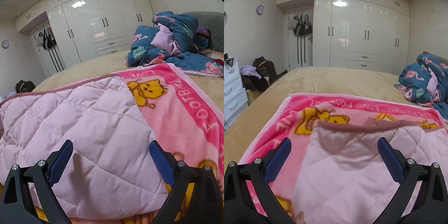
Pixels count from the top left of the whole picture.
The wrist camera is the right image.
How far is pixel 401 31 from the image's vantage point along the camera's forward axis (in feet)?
5.423

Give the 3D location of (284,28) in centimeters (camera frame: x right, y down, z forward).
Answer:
(-145.0, -236.7, 204.4)

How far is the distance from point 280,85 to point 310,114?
21.34 inches

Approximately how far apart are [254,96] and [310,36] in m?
2.197

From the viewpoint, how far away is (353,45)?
1999mm

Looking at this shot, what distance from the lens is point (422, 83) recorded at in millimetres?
672

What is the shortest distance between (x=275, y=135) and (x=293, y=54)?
118.76 inches

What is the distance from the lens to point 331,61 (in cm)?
221.0

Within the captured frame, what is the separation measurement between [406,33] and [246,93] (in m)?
3.484

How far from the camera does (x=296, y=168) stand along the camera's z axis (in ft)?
0.862

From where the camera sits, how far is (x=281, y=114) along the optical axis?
0.440m

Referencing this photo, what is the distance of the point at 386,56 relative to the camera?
6.845ft

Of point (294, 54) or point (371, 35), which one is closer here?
point (371, 35)

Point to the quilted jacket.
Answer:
(351, 165)

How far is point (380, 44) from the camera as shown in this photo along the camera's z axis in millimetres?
1930

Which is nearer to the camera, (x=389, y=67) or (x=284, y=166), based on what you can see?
(x=284, y=166)

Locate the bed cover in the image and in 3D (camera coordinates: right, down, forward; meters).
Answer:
[334,81], at (-0.015, -0.269, 0.904)

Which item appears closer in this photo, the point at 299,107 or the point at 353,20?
the point at 299,107

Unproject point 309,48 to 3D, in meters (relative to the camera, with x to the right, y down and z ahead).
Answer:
(-0.726, -1.751, 2.499)
